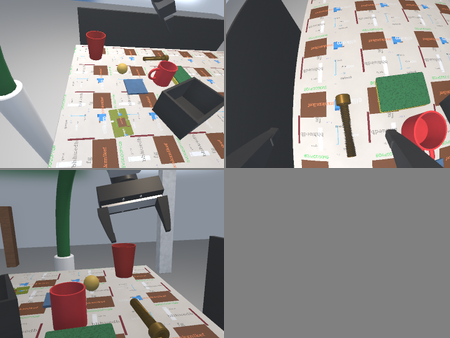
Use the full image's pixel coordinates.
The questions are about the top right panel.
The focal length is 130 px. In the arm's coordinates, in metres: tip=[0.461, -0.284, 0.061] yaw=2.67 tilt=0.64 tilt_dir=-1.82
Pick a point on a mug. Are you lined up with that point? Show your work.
Mug: pixel (426, 130)
Going straight down, the gripper lands at: (350, 131)
Gap right in the image ~ 0.166 m
Gap up in the image ~ -0.012 m
Image right, in the arm's axes = (cos(yaw), sin(yaw)) = (cos(2.67), sin(2.67)) = (-0.891, 0.454)
Image up, in the arm's axes = (-sin(yaw), cos(yaw)) = (-0.454, -0.891)
Move = gap right * image right + gap up * image up = 0.166 * (-0.891, 0.454) + (-0.012) * (-0.454, -0.891) = (-0.142, 0.086) m
Goal = tip + move = (0.461, -0.284) + (-0.142, 0.086) = (0.319, -0.198) m
Distance to move = sqrt((-0.142)**2 + 0.086**2) = 0.166 m
Lined up (within 0.02 m)? 0.166 >= 0.02, so no
